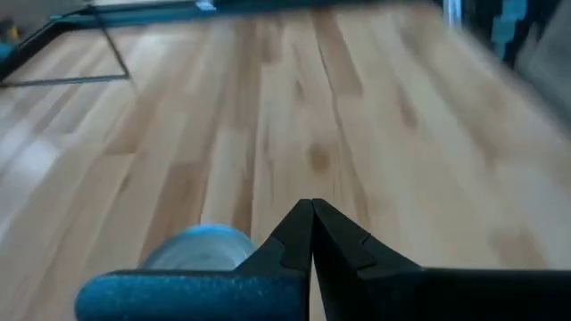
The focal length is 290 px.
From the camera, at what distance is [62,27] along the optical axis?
1.876 feet

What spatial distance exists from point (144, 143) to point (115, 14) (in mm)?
415

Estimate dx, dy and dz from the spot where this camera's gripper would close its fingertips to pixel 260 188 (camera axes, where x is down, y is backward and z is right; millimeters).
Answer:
(5, -161, -36)

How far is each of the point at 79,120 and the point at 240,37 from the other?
285mm

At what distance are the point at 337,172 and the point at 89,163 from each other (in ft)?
0.86

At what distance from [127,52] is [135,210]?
1.171ft

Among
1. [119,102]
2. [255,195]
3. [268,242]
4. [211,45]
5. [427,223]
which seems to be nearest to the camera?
[268,242]

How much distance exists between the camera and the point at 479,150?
0.941 ft

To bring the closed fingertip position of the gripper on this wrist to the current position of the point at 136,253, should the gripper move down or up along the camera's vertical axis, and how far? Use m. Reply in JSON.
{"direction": "down", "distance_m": 0.054}

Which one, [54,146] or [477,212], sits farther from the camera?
[54,146]

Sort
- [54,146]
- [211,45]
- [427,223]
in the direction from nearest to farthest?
[427,223] < [54,146] < [211,45]

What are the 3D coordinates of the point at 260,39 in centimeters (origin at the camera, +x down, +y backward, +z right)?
(-21.3, -49.7, -4.7)

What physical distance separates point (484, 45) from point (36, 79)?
0.69 m

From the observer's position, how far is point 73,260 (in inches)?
9.06

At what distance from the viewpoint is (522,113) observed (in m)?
0.32

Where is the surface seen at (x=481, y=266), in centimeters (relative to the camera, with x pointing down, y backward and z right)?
(7.5, -20.8, 14.1)

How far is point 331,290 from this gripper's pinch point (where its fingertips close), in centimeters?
3.6

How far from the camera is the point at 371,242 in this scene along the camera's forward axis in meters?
0.07

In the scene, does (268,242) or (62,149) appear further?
(62,149)

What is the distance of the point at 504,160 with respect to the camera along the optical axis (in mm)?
275

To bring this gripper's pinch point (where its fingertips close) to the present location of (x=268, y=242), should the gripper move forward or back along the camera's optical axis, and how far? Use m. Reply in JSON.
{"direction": "back", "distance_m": 0.039}

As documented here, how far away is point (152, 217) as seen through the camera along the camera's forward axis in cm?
25.5

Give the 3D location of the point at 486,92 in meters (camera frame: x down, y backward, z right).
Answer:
(-0.088, -0.354, 0.246)

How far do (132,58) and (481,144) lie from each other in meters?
0.51

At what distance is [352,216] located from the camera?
0.24 metres

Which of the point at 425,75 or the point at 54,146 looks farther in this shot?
the point at 425,75

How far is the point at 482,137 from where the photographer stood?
29.9 cm
